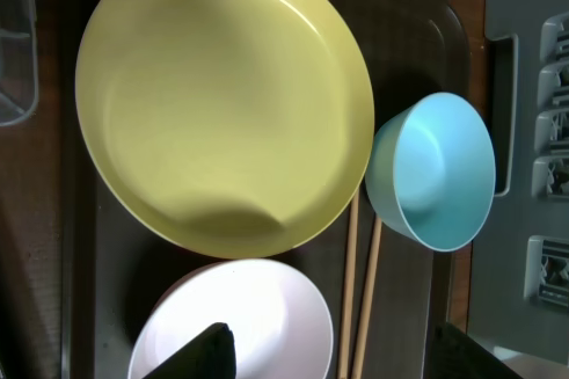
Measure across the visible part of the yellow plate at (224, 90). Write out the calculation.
Actual size ≈ 18.1 cm
Edges: (82, 129), (372, 129)
Apparent size = 372 − 82 = 290 px
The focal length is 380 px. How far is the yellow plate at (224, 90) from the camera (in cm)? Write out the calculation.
Depth = focal length × actual size ÷ apparent size = 380 × 18.1 ÷ 290 = 23.7 cm
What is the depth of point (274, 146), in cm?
26.2
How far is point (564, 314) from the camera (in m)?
0.317
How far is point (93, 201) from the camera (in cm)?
21.0
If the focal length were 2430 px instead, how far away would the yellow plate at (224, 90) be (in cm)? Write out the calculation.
Depth = focal length × actual size ÷ apparent size = 2430 × 18.1 ÷ 290 = 151.7 cm
